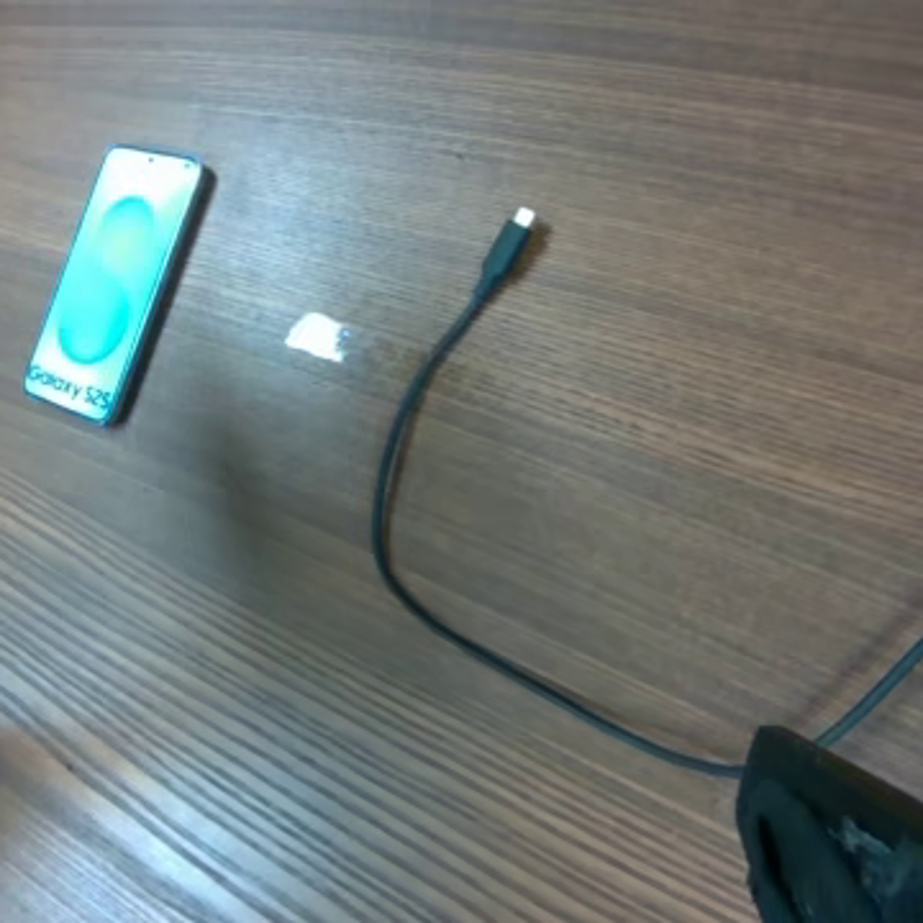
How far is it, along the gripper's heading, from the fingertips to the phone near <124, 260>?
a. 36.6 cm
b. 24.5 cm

a.

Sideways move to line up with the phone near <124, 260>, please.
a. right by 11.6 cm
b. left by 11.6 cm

b.

